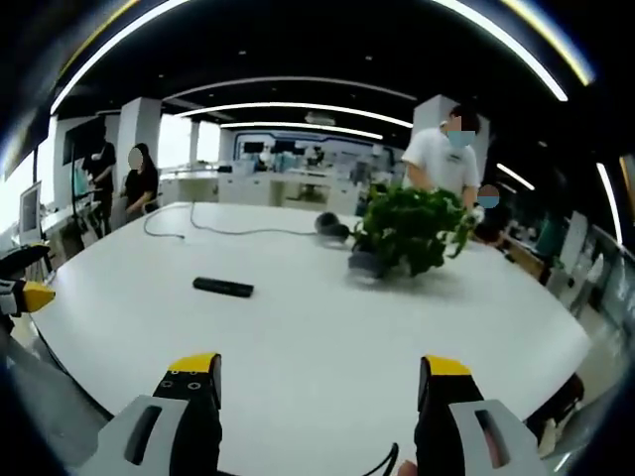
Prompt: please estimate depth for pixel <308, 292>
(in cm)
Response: 48.3 centimeters

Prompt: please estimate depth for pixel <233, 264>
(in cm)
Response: 54.9 centimeters

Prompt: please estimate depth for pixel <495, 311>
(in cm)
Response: 46.3 centimeters

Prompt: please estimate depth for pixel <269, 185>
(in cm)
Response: 257.0 centimeters

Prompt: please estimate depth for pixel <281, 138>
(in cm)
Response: 471.3 centimeters

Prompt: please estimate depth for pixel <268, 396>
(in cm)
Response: 24.2 centimeters

